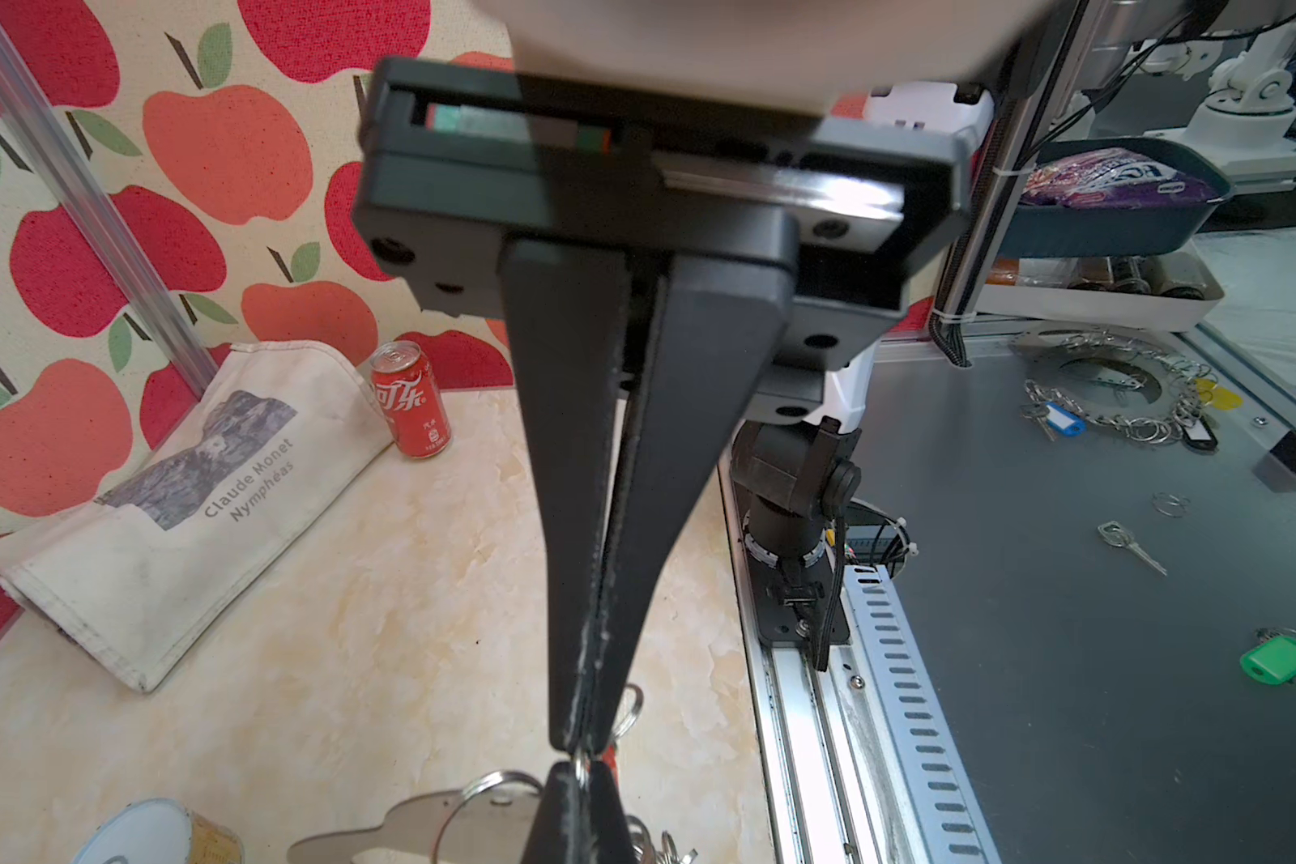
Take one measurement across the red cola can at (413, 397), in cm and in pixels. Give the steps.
Physical span ≈ 6.2 cm
Opposite edges: (381, 407), (438, 390)
Span in the image = √((438 - 381)² + (407 - 390)²) = 59 px
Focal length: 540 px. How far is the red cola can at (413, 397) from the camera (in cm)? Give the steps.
Depth = focal length · physical span / span in the image = 540 · 6.2 / 59 = 56.7 cm
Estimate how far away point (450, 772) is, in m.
0.401
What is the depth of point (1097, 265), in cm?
65.9
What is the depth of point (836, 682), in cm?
41.2
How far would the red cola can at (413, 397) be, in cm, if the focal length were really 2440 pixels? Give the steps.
Depth = focal length · physical span / span in the image = 2440 · 6.2 / 59 = 256.4 cm
